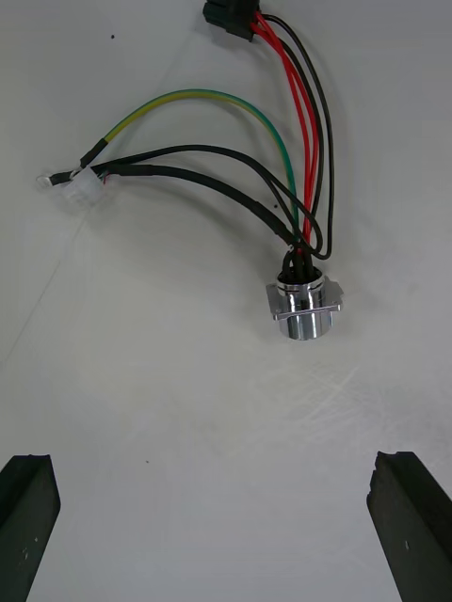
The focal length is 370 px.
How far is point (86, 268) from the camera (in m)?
0.213
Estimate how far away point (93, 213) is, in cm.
20.7
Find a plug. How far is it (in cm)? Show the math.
Location: (235, 17)
Edges: (206, 20), (255, 20)
Span in pixels = 255 - 206 = 49 px
Actual span ≈ 2.4 cm
Depth = focal length × actual span / span in pixels = 370 × 2.4 / 49 = 18.1 cm
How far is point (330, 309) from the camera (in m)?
0.183
